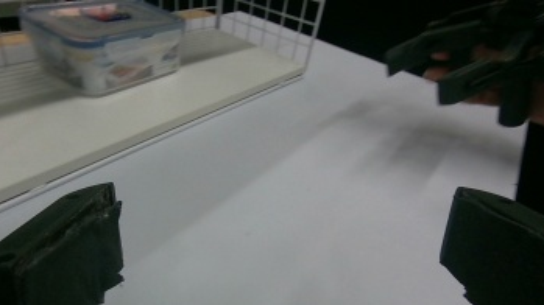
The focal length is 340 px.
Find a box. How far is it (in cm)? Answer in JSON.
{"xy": [105, 42], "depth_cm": 26.2}
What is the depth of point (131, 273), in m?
0.18
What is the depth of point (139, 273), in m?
0.18
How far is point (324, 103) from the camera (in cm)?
38.8
